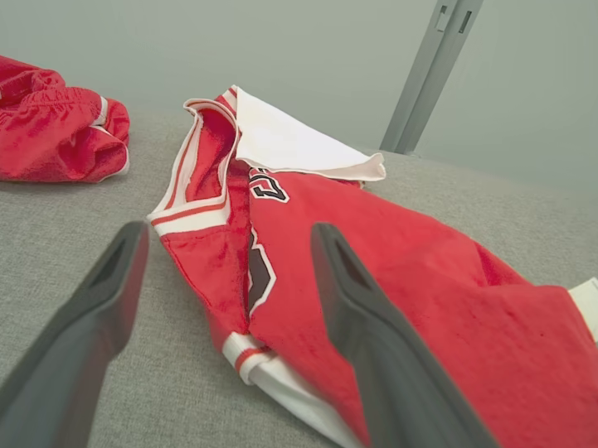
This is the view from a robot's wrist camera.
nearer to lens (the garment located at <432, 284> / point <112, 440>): point <112, 440>
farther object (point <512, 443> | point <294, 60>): point <294, 60>
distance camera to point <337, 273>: 3.5 inches
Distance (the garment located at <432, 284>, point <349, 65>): 24.2 inches
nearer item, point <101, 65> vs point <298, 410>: point <298, 410>
